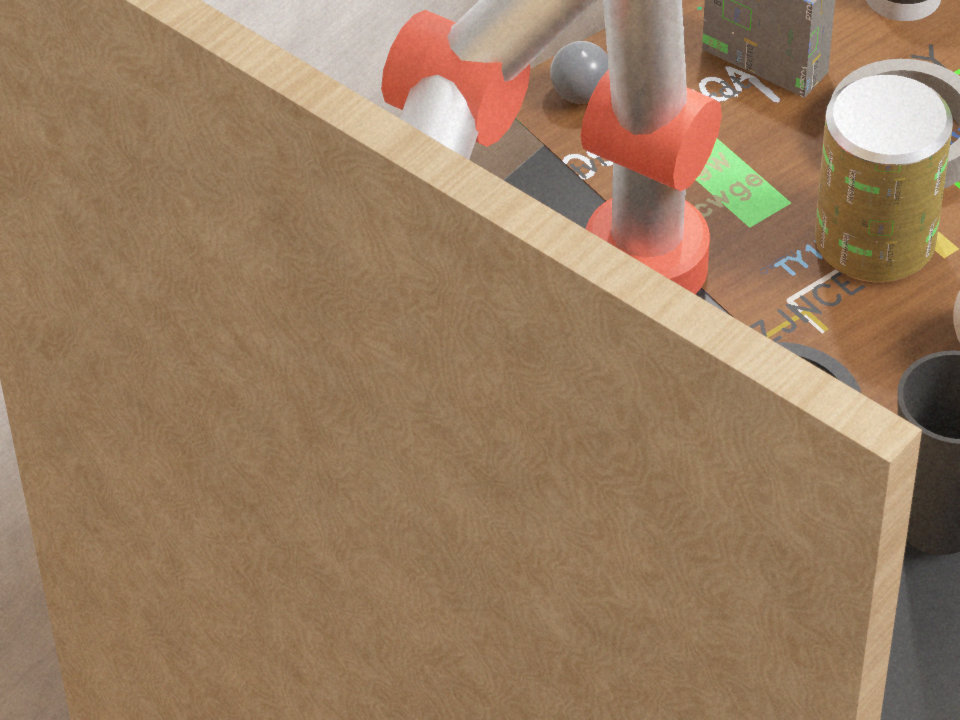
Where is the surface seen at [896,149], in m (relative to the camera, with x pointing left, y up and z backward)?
(-0.241, 0.122, -1.796)

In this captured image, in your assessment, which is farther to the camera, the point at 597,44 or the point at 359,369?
the point at 597,44

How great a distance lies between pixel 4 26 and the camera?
1.39 m

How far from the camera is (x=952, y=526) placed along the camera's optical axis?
172.0 centimetres

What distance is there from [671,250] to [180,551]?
0.40m

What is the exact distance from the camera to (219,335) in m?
1.43

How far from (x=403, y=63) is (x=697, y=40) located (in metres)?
0.38

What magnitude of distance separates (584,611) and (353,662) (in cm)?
22.6

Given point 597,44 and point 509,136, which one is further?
point 509,136

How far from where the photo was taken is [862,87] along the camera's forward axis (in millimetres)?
1830

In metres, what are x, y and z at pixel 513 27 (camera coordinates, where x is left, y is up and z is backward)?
(-0.018, 0.178, -1.663)

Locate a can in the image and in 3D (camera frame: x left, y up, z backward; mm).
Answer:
(882, 177), at (-234, 106, -1803)

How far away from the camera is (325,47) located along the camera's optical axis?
232.7 cm

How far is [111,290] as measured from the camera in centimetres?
147.7

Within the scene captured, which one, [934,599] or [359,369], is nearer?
[359,369]

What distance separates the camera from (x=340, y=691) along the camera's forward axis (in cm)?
158.2

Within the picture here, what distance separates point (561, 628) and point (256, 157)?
25.4 centimetres

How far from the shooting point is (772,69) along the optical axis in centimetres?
198.1
